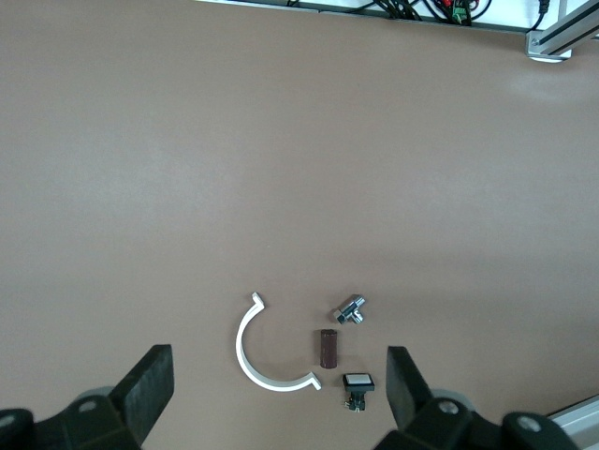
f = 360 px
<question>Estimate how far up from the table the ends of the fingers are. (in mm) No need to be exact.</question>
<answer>467</answer>
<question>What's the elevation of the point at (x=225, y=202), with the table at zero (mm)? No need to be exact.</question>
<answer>0</answer>
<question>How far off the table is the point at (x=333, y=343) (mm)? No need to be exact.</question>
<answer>20</answer>
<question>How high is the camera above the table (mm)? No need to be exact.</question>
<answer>629</answer>
